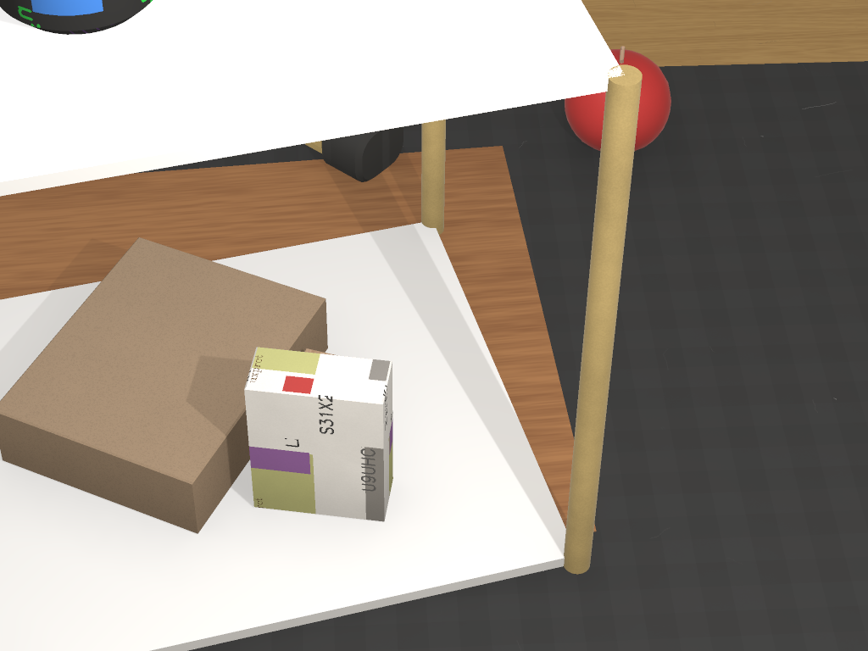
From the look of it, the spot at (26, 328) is 100.5 centimetres from the camera.
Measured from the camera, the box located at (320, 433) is 87.7 centimetres away.
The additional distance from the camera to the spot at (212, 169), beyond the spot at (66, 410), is 19.3 centimetres.
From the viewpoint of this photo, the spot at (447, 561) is 89.9 centimetres away.
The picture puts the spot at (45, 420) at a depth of 91.0 centimetres.
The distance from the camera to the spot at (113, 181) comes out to 109.8 centimetres.
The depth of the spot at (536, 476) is 93.7 centimetres.
